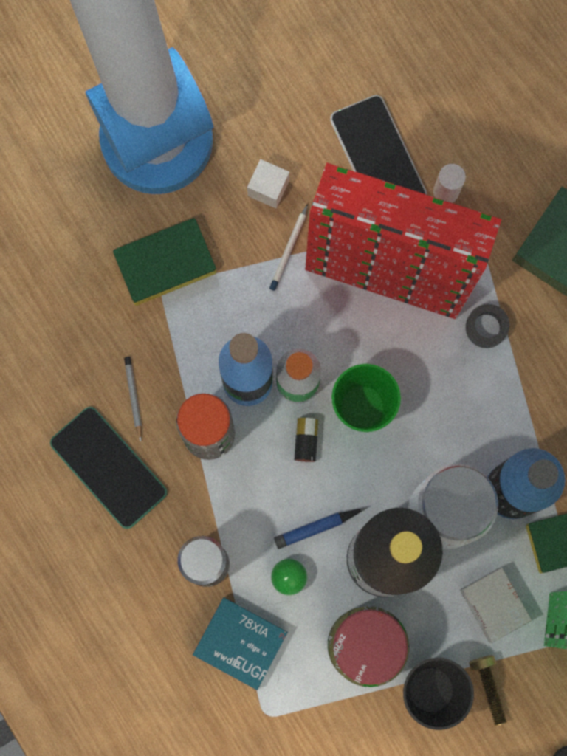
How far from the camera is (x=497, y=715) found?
1.708 meters

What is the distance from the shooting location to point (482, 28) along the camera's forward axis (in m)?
1.861

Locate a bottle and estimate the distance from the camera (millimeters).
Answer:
(527, 483), 1587 millimeters

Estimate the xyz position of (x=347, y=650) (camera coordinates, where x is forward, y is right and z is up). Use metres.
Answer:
(1.634, 0.070, -0.298)

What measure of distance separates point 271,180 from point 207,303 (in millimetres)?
167

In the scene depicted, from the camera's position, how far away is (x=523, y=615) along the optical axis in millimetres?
1716

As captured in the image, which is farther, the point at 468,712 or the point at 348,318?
the point at 348,318

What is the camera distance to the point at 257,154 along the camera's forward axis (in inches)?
72.21

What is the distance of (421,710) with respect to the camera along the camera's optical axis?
1719mm

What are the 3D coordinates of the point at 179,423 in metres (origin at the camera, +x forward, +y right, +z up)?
(1.638, -0.115, -0.050)

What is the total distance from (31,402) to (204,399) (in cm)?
25.7

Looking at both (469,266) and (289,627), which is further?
(289,627)

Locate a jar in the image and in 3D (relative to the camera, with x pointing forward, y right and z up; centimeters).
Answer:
(206, 426), at (163.7, -8.5, -5.3)

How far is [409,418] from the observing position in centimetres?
178.3

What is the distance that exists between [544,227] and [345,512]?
1.363 feet

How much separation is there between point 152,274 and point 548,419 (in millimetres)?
504

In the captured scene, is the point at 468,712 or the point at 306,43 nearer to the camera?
the point at 468,712

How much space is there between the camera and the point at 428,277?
164.8cm

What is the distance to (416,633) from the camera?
174.3 cm
